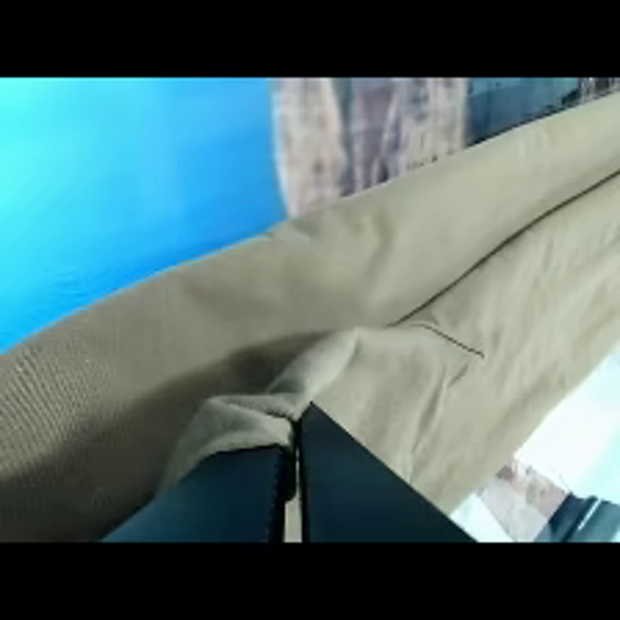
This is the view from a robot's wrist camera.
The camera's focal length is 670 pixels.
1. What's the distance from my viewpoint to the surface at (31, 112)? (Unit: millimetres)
177 millimetres
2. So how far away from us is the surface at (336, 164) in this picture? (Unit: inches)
10.2 inches
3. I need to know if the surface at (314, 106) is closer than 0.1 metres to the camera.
no
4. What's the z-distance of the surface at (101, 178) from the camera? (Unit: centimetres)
19.3 centimetres
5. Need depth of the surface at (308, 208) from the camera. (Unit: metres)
0.253 metres
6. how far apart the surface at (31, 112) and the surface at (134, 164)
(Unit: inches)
1.3 inches
